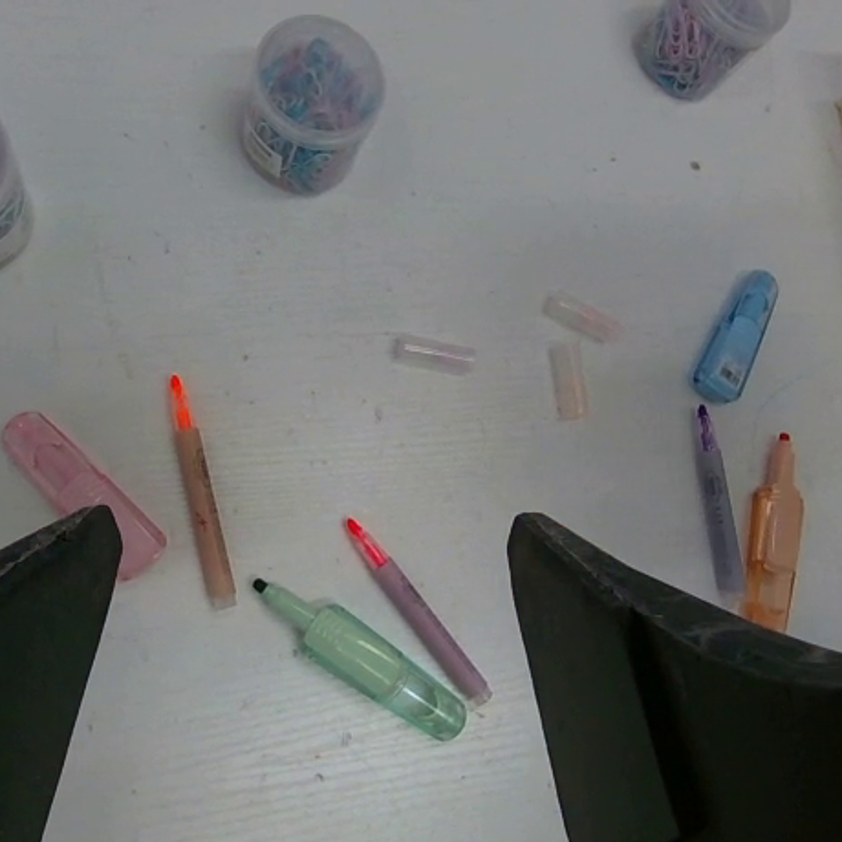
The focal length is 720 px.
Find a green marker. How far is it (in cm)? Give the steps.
Pixel: (359, 645)
Edges: (252, 584), (464, 725)
Size in the image = √((464 - 252)² + (725 - 584)²) = 255 px
Physical size ≈ 11.7 cm
Depth = focal length × physical size / size in the image = 720 × 11.7 / 255 = 33.0 cm
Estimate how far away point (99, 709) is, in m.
0.301
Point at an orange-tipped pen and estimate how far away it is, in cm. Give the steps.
Pixel: (200, 496)
Edges: (174, 375), (224, 606)
Size in the image = √((224 - 174)² + (606 - 375)²) = 236 px
Physical size ≈ 10.5 cm
Depth = focal length × physical size / size in the image = 720 × 10.5 / 236 = 32.0 cm
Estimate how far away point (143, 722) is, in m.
0.304
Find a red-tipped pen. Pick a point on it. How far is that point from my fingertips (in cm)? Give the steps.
Where the fingertips would meet: at (310, 527), depth ≈ 14.9 cm
Red-tipped pen: at (418, 610), depth ≈ 33.2 cm
Forward = object depth - fingertip depth = 33.2 - 14.9 = 18.3 cm
Right of the fingertips ≈ 4.3 cm
Down from the fingertips ≈ 5.9 cm
Distance = √(forward² + right² + down²) = √(18.3² + 4.3² + 5.9²) = 19.7 cm
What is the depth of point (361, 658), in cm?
31.7
